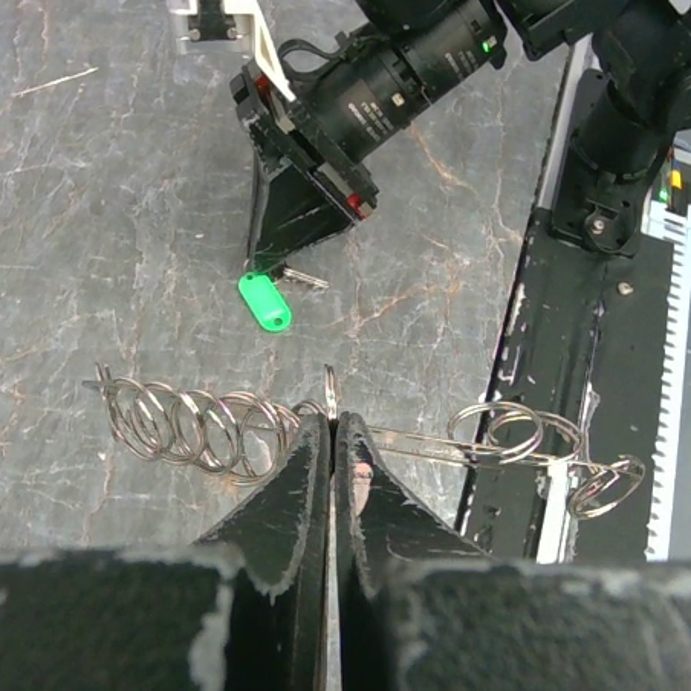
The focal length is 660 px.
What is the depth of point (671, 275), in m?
0.50
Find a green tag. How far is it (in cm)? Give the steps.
Position in the image: (257, 288)
Edges: (249, 274), (282, 329)
Span in the image = √((282 - 249)² + (329 - 274)²) = 64 px
Physical span ≈ 4.4 cm
Depth = focal length · physical span / span in the image = 660 · 4.4 / 64 = 45.4 cm
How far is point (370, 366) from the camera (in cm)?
44.0
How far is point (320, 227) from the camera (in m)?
0.42
